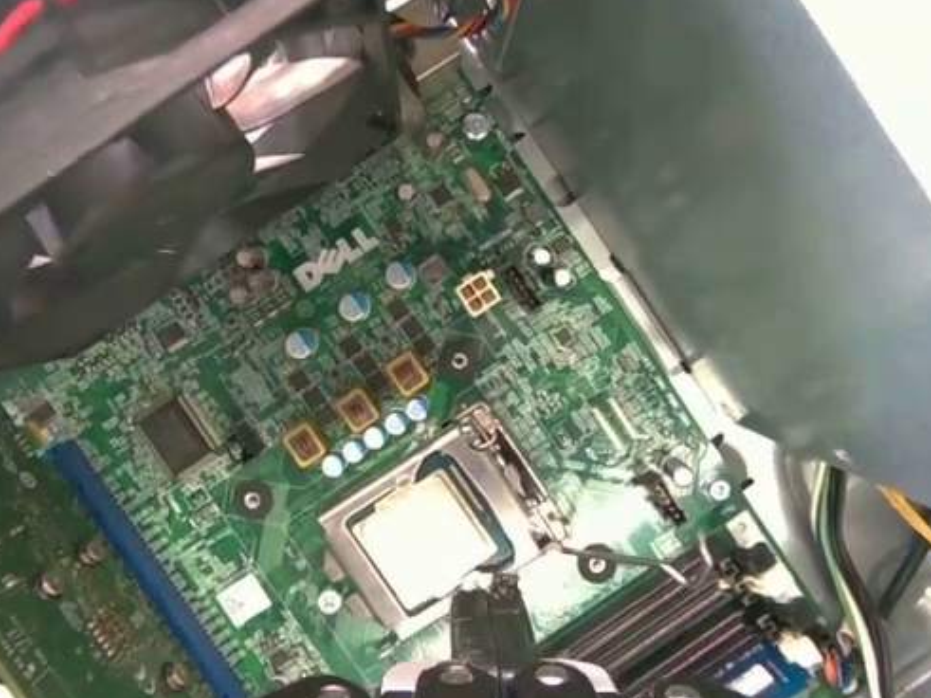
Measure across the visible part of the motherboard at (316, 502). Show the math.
Physical size ≈ 18.4 cm
Edge pixels: (2, 679), (636, 323)
Size in the image = √((636 − 2)² + (679 − 323)²) = 727 px
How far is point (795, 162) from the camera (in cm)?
10.9
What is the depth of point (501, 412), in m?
0.23
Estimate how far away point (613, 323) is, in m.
0.23
